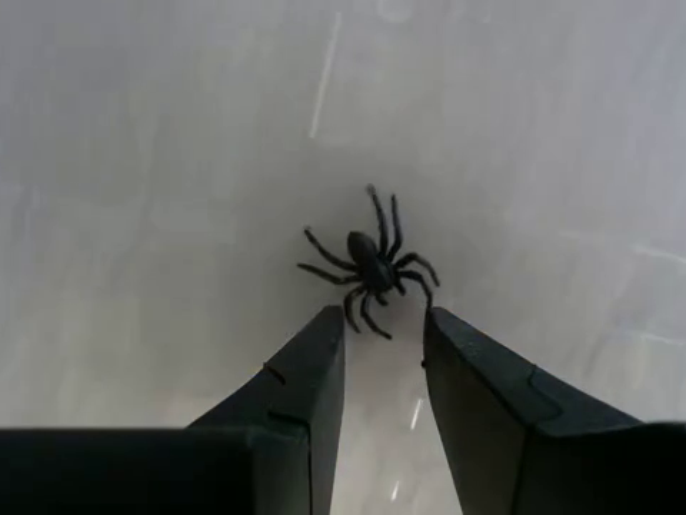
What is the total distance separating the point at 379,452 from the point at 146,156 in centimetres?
8.9

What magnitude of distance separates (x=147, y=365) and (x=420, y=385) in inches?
2.60

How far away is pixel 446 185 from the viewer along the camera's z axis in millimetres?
107

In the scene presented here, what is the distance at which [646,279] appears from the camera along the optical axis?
0.109 metres

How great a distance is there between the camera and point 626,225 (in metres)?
0.108

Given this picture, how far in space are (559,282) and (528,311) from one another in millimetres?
10

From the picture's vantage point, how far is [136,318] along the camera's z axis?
4.38 inches

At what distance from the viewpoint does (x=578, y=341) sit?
11.1 centimetres

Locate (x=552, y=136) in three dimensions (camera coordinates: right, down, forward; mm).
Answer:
(48, -28, 106)

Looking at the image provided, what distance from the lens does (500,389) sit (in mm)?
69

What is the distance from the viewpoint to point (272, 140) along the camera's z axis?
0.107 meters

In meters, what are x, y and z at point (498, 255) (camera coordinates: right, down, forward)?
(0.037, 0.000, 0.109)

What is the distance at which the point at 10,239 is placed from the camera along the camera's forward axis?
110 mm

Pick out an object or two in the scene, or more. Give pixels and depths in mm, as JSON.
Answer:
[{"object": "black spider", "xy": [375, 265], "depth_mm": 108}]

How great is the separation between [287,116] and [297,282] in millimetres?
38
